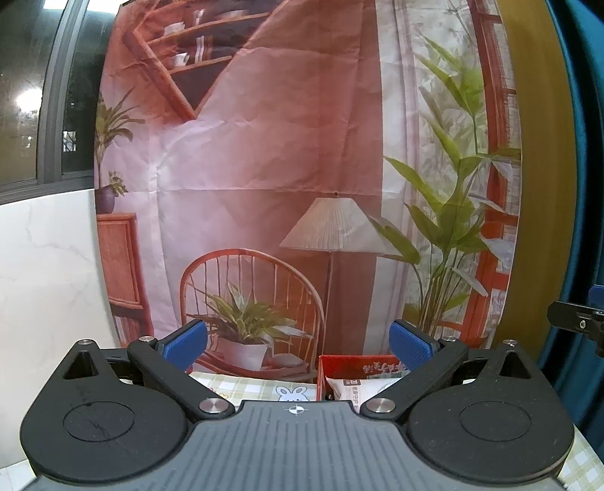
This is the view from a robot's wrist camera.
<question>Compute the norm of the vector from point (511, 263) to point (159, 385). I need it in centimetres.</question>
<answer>79.2 cm</answer>
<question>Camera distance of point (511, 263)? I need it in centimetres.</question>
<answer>59.3 cm</answer>
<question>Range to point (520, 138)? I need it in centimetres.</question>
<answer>52.5 cm</answer>
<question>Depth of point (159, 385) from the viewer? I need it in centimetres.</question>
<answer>6.6 cm</answer>
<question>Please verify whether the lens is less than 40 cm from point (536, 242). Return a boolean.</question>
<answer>false</answer>
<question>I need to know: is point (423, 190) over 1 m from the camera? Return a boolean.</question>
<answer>false</answer>
